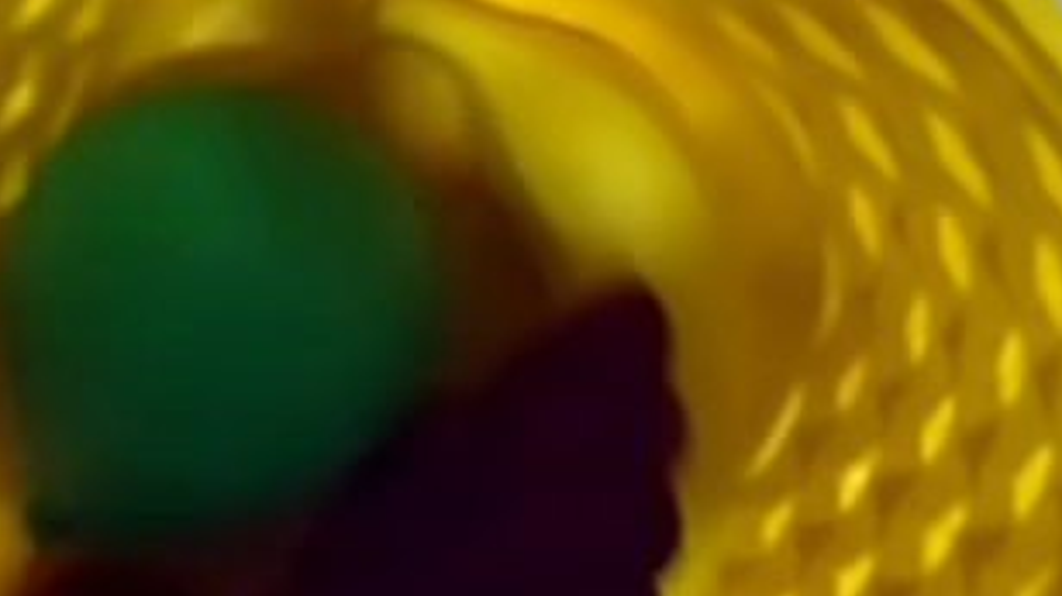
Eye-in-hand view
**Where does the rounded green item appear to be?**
It appears to be inside a yellow basket with a perforated side.

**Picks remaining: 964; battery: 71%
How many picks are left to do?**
964 picks

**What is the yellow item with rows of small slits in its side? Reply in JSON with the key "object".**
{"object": "basket"}

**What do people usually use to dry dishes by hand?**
A dish towel

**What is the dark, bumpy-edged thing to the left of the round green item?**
It's to the right, not the left.

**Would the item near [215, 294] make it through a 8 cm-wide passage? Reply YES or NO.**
YES

